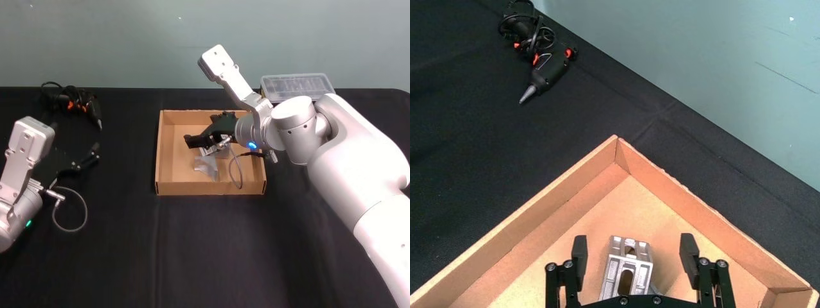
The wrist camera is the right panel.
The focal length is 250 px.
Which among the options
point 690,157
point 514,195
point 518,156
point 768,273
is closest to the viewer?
point 768,273

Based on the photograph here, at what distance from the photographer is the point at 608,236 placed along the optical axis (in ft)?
0.738

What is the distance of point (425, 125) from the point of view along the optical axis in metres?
0.275

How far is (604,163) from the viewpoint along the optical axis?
0.838 ft

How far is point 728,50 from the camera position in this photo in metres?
0.521

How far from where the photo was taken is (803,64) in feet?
1.454

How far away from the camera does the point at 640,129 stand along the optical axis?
0.992 feet

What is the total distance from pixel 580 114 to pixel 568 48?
11.1 cm

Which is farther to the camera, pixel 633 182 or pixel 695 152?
pixel 695 152

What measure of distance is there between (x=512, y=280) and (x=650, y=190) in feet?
0.472

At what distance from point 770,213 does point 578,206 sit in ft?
0.640

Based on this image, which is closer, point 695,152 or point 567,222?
point 567,222

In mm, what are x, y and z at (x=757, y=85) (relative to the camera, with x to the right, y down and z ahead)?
(298, -144, 519)

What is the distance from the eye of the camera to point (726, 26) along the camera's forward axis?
1.626 ft

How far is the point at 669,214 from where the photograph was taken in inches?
9.56

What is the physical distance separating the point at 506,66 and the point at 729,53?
0.438 meters

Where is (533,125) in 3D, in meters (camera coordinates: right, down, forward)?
(-0.093, -0.034, 0.291)

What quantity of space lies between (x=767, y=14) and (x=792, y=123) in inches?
8.65

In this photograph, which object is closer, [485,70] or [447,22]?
[485,70]

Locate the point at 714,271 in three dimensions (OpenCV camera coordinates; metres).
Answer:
(0.053, 0.062, 0.134)

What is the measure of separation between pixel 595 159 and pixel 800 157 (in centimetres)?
53.0

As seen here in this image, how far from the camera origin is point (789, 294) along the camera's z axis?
19.6 centimetres

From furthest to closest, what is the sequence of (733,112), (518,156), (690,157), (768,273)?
1. (733,112)
2. (690,157)
3. (518,156)
4. (768,273)
